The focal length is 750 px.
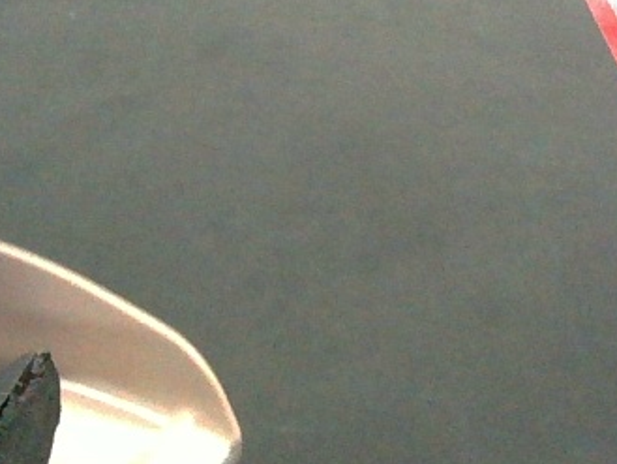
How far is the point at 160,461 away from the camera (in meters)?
0.24

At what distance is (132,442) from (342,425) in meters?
0.18

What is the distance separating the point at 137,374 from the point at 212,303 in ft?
0.79

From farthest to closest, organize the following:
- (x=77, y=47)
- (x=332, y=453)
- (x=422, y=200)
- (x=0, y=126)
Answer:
(x=77, y=47) → (x=0, y=126) → (x=422, y=200) → (x=332, y=453)

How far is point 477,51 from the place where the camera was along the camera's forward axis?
846 mm

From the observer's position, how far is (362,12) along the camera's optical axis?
0.95 meters

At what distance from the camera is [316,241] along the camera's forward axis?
0.56 metres

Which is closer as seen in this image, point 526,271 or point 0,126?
point 526,271

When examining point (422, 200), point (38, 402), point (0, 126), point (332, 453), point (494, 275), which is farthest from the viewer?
point (0, 126)

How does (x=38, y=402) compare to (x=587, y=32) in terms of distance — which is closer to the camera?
(x=38, y=402)

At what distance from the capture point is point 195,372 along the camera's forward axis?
244mm

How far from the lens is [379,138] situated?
689mm

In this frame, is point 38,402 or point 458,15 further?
point 458,15

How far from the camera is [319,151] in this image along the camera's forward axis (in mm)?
669

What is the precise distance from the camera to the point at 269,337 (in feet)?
1.54

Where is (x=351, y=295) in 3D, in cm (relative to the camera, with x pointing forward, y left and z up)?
(50.3, -2.8, -4.3)

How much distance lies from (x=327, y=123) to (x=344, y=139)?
35mm

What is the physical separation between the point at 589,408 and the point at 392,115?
1.236ft

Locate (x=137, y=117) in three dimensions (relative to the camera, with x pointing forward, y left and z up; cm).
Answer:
(72.5, 16.7, 11.2)

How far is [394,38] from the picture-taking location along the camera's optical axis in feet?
2.89

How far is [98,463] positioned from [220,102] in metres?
0.55

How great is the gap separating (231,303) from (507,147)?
314 mm

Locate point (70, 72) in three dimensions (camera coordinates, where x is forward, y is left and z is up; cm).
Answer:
(81.8, 26.5, 17.7)
